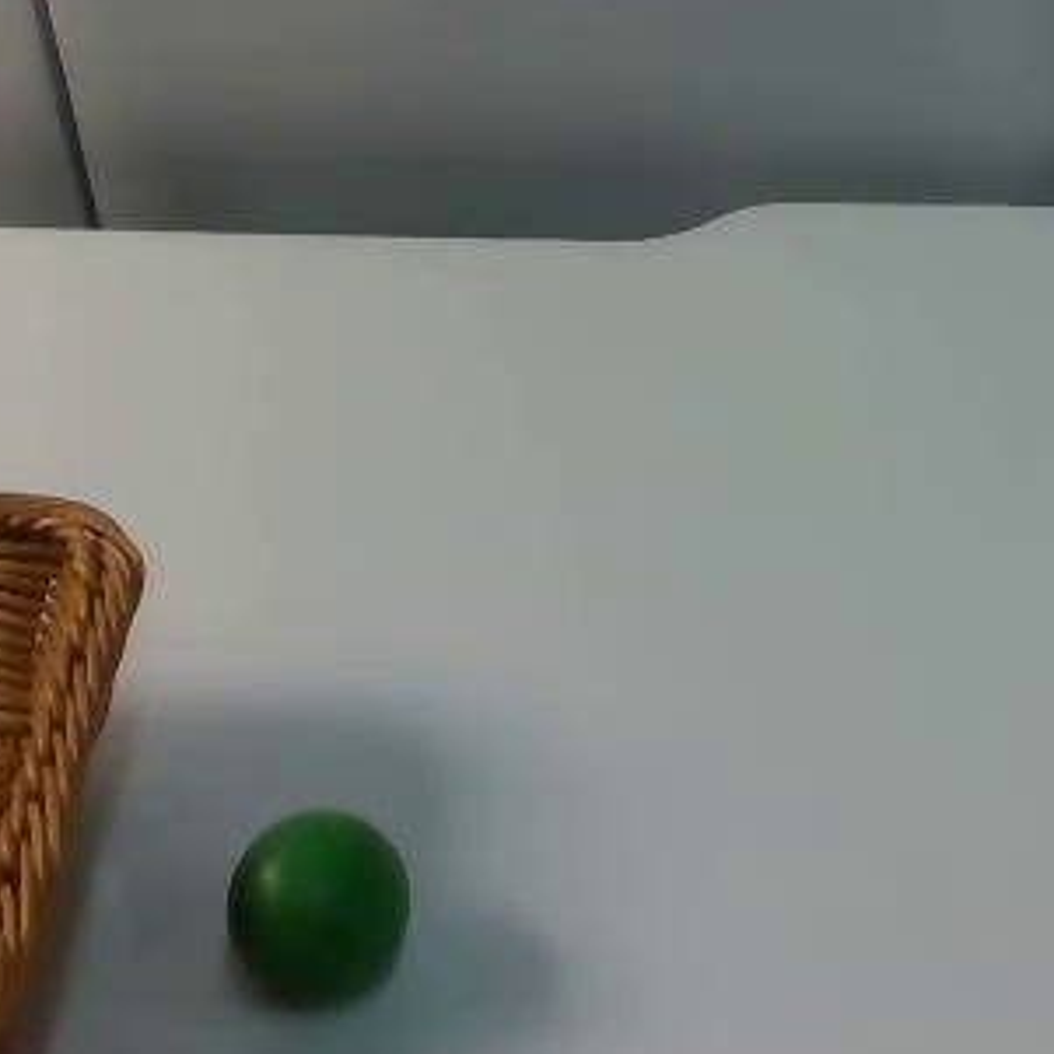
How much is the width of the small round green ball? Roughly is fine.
4 centimetres
